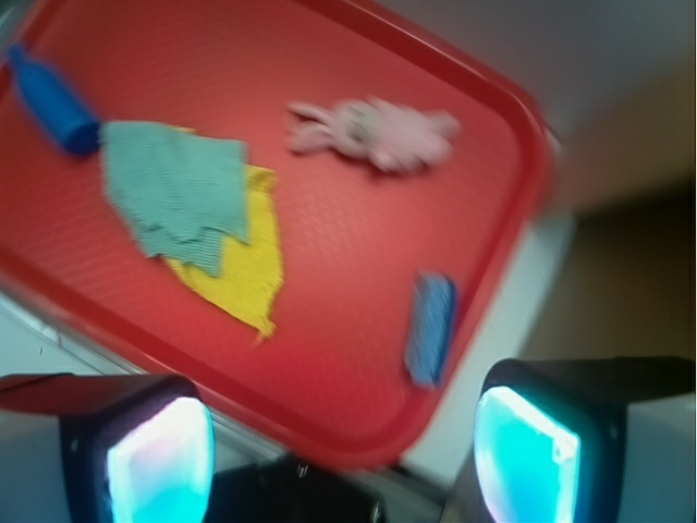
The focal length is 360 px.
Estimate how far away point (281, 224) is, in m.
0.287
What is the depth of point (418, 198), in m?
0.297
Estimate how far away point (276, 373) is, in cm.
28.1
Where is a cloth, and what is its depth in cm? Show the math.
Location: (175, 182)
Opposite edges: (108, 198), (245, 198)
Apparent size = 245 - 108 = 137 px
Physical size ≈ 10.8 cm
Distance from the camera = focal length · physical size / apparent size = 360 · 10.8 / 137 = 28.4 cm
